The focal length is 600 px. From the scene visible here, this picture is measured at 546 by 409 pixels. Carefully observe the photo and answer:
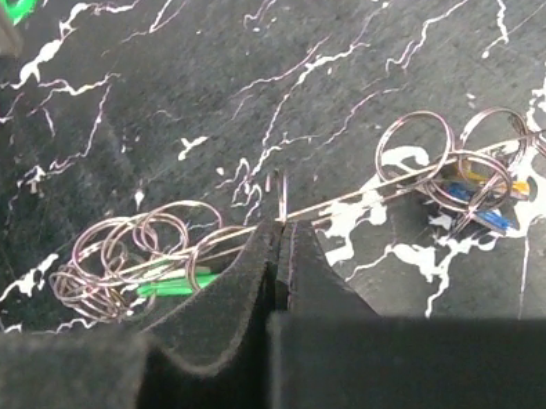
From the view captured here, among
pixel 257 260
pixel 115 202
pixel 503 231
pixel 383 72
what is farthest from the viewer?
pixel 115 202

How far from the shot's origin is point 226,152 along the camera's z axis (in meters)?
0.269

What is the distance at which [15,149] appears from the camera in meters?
0.314

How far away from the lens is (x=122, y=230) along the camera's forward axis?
28.6cm

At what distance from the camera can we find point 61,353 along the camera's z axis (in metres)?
0.035

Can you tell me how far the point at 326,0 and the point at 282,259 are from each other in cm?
17.4

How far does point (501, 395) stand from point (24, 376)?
0.025 meters

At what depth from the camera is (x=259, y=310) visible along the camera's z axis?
0.296 ft

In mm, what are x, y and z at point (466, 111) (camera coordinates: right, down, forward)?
(77, -37, 230)

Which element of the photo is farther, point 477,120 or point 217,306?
point 477,120

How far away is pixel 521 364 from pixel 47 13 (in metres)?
0.331

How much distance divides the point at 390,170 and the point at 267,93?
6.6 cm

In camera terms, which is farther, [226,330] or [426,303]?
[426,303]

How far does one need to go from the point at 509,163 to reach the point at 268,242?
133mm

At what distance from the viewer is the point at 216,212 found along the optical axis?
26.8 cm

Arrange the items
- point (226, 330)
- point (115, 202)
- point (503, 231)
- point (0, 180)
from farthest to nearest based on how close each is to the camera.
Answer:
point (0, 180), point (115, 202), point (503, 231), point (226, 330)

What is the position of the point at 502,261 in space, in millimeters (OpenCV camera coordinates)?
(86, 21, 221)

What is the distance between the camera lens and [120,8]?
29.8cm

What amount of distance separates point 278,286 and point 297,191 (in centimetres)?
15.5

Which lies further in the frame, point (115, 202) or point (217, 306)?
point (115, 202)

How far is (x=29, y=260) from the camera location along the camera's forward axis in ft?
0.999

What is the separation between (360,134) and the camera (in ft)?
0.807

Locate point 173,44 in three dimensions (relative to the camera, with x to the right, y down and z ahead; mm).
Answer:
(-47, -76, 284)
